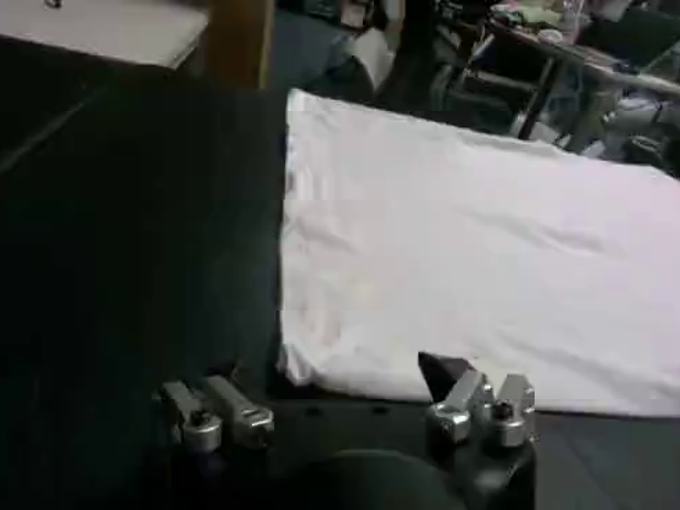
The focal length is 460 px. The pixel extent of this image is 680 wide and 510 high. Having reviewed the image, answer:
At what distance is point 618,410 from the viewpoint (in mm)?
304

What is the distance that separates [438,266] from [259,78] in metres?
0.926

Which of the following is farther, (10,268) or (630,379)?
(630,379)

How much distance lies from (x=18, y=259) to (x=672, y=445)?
0.429 meters

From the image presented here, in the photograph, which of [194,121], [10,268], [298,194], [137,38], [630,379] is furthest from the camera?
[137,38]

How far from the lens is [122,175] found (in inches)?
15.67

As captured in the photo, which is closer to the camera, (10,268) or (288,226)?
(10,268)

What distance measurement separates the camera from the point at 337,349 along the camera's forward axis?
0.282m

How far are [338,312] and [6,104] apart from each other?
40.8cm

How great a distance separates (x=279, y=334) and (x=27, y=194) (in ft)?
0.754

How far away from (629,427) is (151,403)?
289mm

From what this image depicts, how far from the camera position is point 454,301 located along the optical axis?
362mm

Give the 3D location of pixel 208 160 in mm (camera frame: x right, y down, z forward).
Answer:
(-135, -97, 463)

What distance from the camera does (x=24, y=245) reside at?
0.956 ft

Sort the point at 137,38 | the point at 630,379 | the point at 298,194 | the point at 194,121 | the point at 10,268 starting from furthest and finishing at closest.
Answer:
the point at 137,38, the point at 194,121, the point at 298,194, the point at 630,379, the point at 10,268

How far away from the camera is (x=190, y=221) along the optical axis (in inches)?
14.54

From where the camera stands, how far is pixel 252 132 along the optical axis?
0.542 meters

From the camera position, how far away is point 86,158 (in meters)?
0.403

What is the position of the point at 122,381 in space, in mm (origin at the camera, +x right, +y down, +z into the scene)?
(-114, 66, 233)

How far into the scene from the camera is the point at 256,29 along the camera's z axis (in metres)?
1.094

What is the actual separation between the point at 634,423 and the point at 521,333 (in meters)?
0.086

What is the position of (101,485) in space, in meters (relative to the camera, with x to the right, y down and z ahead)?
(-0.102, 0.098, 0.188)

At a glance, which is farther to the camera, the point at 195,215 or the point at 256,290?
the point at 195,215
